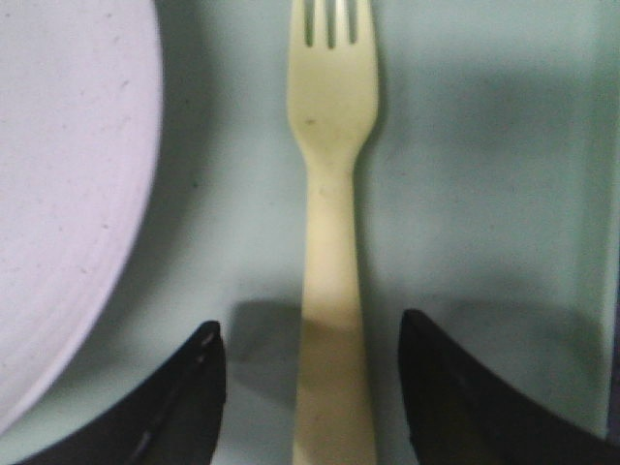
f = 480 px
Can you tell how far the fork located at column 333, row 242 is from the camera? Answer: 126 mm
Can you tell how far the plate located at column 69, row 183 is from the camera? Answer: 137 mm
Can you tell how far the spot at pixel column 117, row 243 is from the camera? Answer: 119 mm
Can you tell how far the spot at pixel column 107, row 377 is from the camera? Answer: 133 mm
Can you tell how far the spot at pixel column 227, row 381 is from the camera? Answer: 123 mm
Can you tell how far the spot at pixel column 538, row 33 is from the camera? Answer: 134 mm
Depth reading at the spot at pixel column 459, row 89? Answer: 134 mm
